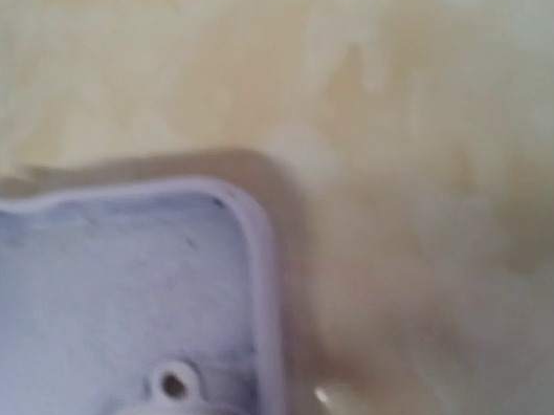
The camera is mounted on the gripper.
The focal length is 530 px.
1. How much farther from the viewer is the spot at pixel x=134, y=127 than the spot at pixel x=548, y=57?
A. 22 mm
B. 12 mm
A. 22 mm
2. Find the real distance, not the image one, between the spot at pixel x=494, y=225 and the spot at pixel x=204, y=247.
A. 9 mm
B. 31 mm
C. 60 mm
D. 16 mm
C. 60 mm
3. Who is nearer to the camera, the spot at pixel x=57, y=361 or the spot at pixel x=541, y=75?
A. the spot at pixel x=541, y=75
B. the spot at pixel x=57, y=361
A. the spot at pixel x=541, y=75
